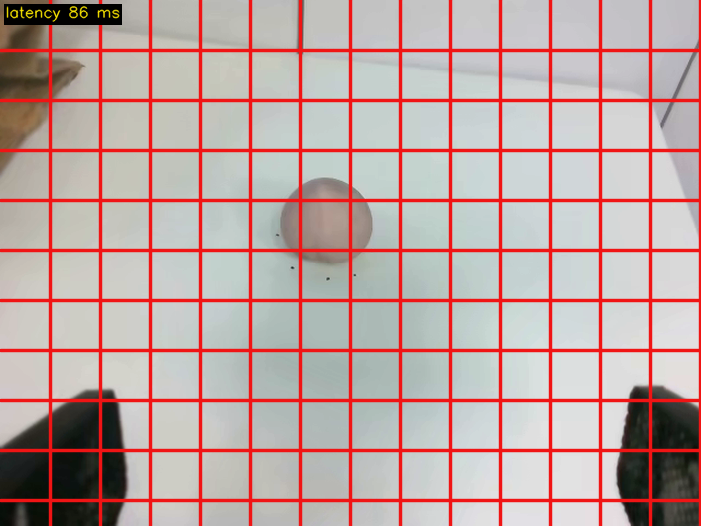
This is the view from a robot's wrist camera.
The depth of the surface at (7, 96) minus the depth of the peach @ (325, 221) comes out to one hundred thirteen millimetres.
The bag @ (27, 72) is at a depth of five hundred eighty-nine millimetres.
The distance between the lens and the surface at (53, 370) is four hundred thirty-four millimetres.
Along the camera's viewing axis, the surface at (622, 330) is four hundred eighty-six millimetres out.
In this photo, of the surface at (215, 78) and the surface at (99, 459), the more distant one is the surface at (215, 78).
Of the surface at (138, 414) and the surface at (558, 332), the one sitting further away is the surface at (558, 332).
